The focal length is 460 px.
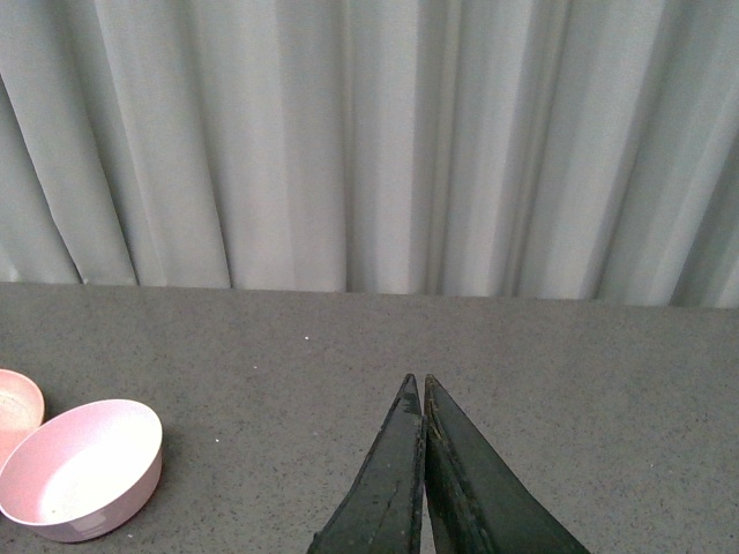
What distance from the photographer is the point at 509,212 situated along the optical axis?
25.04 inches

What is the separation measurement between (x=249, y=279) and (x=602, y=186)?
1.695 feet

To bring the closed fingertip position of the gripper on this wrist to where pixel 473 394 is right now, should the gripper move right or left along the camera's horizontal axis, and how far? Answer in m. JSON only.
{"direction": "right", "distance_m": 0.108}

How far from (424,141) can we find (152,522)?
502mm

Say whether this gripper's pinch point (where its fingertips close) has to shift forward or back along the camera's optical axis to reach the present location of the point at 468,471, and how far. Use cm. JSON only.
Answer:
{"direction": "back", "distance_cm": 2.9}

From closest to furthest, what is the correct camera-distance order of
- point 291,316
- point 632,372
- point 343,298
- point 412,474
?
point 412,474, point 632,372, point 291,316, point 343,298

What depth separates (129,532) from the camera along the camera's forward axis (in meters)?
0.372

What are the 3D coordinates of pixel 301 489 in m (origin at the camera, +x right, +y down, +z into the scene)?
(-0.061, 0.184, 0.407)

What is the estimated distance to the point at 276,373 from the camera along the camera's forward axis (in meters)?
0.538

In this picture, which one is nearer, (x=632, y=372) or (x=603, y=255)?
(x=632, y=372)

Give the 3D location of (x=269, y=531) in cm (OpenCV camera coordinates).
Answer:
(-8.2, 20.4, 37.4)

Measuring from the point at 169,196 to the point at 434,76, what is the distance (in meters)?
0.378

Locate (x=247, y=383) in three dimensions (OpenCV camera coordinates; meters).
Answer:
(-0.139, 0.115, 0.523)

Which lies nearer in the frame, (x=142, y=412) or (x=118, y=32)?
(x=142, y=412)

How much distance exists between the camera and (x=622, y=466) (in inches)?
16.93

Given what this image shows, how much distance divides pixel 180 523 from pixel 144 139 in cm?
44.1

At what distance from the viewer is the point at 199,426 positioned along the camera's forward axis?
1.539 feet

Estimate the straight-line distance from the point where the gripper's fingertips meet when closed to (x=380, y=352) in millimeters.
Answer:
477

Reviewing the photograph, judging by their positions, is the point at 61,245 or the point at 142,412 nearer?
the point at 142,412

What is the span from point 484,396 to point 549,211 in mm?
301

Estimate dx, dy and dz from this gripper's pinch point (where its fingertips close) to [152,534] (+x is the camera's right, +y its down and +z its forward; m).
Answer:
(-0.184, 0.183, 0.270)

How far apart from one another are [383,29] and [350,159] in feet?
0.530

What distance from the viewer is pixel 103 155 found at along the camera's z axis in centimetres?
61.8

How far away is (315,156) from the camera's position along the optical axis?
1.932 feet

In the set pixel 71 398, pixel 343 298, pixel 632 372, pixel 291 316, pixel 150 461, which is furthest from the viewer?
pixel 343 298

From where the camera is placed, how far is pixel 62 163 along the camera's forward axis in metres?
0.588

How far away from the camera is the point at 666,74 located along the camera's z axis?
56.4 centimetres
